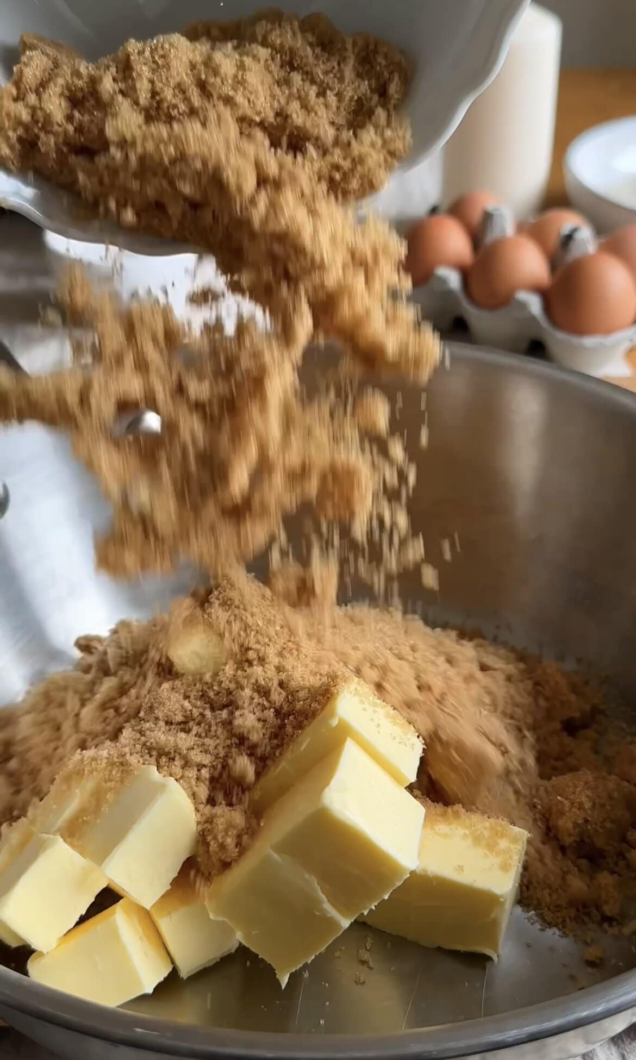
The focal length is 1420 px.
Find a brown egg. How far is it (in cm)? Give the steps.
Location: (507, 272)
Edges: (468, 293), (542, 251)
Size in the image = √((542 − 468)² + (293 − 251)²) = 85 px
Physical size ≈ 4.6 cm
Depth = focal length × physical size ÷ size in the image = 1420 × 4.6 ÷ 85 = 76.8 cm
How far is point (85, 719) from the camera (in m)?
0.633
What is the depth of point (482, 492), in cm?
72.7
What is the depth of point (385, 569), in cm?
73.7
